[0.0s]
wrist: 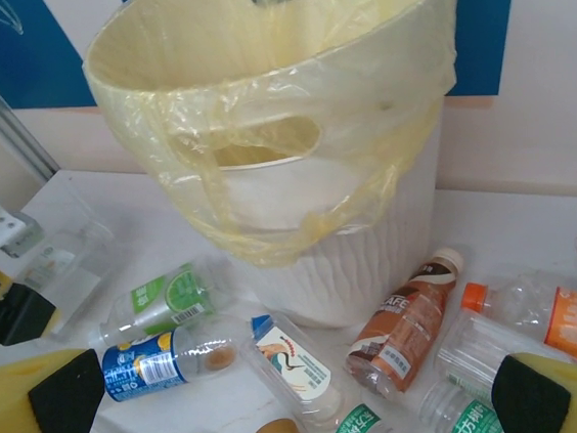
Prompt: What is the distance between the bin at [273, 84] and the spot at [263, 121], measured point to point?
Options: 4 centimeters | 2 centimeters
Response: 2 centimeters

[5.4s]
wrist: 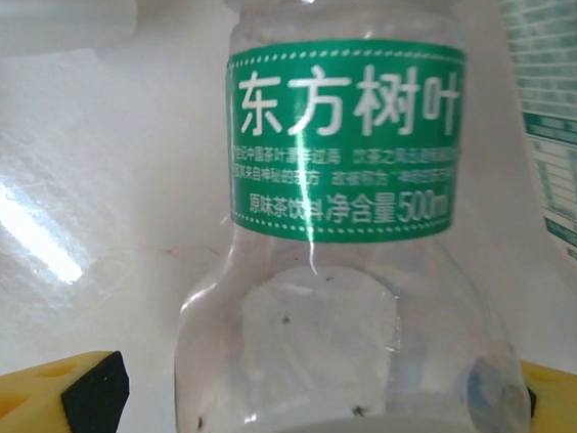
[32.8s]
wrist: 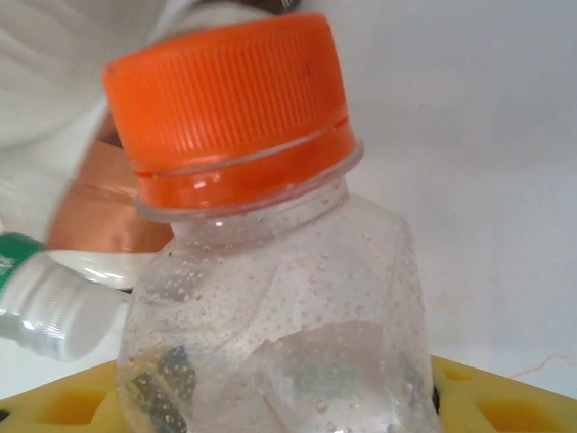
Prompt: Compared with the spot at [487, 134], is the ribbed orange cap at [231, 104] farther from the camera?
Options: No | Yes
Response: No

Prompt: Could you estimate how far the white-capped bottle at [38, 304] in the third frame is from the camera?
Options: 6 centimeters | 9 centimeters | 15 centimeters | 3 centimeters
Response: 15 centimeters

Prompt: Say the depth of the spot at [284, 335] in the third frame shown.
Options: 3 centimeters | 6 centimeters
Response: 6 centimeters

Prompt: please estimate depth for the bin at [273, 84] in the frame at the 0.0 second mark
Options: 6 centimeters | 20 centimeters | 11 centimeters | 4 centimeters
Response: 20 centimeters

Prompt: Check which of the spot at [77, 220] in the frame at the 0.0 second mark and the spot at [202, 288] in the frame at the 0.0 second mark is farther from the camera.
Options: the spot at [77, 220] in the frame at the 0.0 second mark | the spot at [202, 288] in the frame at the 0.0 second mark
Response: the spot at [77, 220] in the frame at the 0.0 second mark

